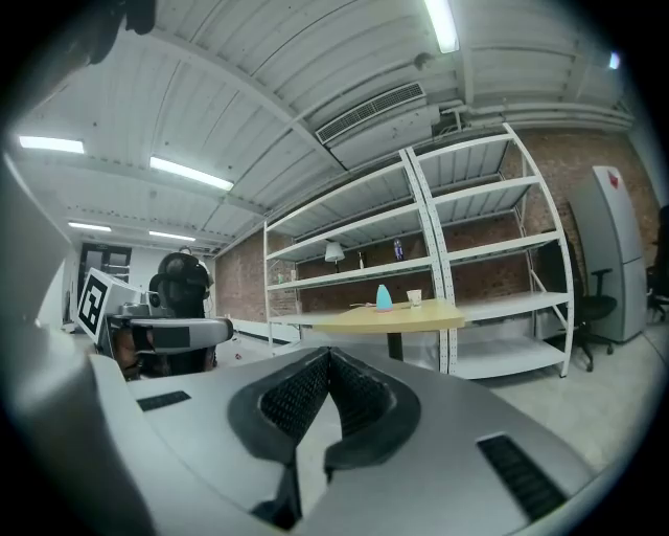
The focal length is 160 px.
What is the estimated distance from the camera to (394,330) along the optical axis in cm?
49.8

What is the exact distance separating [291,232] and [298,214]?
63.5 centimetres

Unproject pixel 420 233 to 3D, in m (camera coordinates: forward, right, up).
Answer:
(1.600, 0.994, 0.387)

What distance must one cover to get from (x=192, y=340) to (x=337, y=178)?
251.0 centimetres

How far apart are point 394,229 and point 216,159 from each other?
8.565 ft

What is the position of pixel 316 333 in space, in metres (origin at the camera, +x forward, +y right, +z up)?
(2.289, -0.231, -0.981)

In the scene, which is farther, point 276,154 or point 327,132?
point 276,154

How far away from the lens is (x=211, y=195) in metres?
2.32

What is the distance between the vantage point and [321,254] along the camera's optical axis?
7.484 feet

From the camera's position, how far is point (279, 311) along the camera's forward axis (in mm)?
2769

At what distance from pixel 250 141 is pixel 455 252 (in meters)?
2.56

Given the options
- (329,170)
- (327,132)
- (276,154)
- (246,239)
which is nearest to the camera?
(327,132)

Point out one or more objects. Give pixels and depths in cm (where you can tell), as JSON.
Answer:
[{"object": "teal container", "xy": [383, 299], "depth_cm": 78.0}, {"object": "yellow tabletop", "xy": [418, 315]}]

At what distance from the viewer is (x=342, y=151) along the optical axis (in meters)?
1.70

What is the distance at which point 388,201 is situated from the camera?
175.3 cm

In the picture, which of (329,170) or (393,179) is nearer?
(393,179)

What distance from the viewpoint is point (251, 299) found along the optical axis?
344.6 cm

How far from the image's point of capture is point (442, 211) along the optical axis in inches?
46.04
